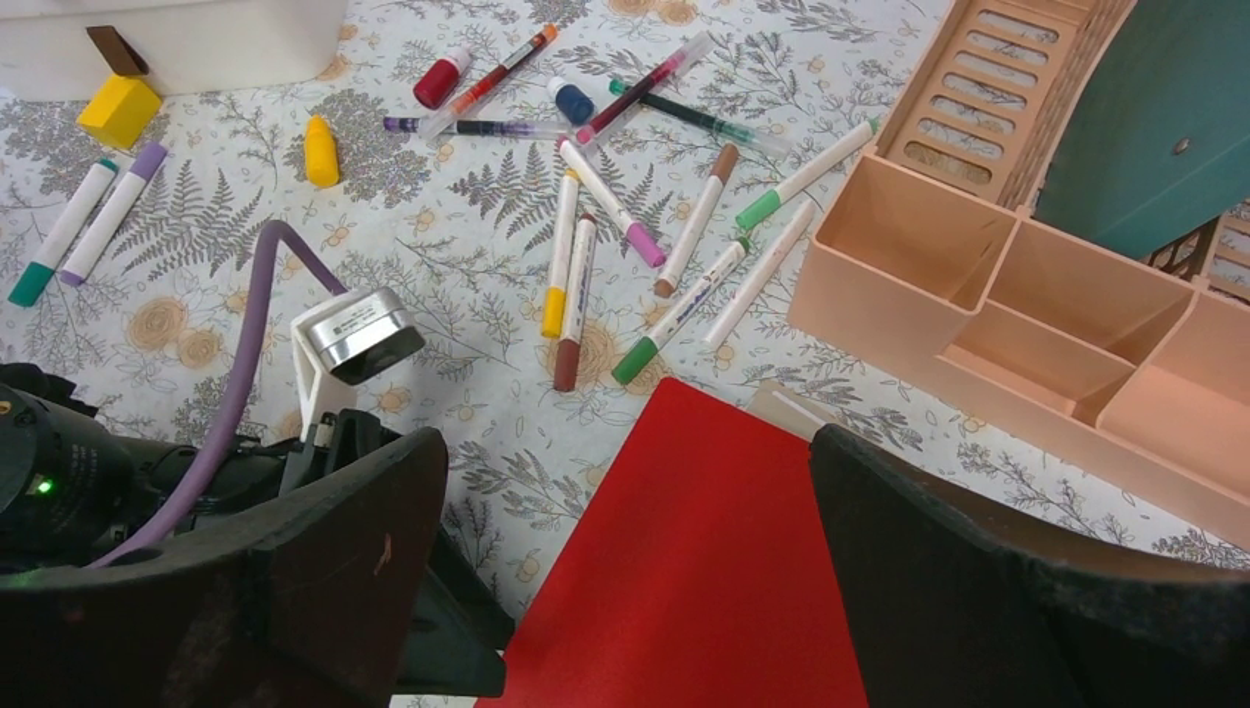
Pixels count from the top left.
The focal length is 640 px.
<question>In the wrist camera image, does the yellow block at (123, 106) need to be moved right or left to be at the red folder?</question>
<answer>right</answer>
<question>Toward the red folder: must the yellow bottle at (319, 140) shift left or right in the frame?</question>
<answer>right</answer>
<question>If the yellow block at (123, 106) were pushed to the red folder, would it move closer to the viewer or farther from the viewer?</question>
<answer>closer</answer>
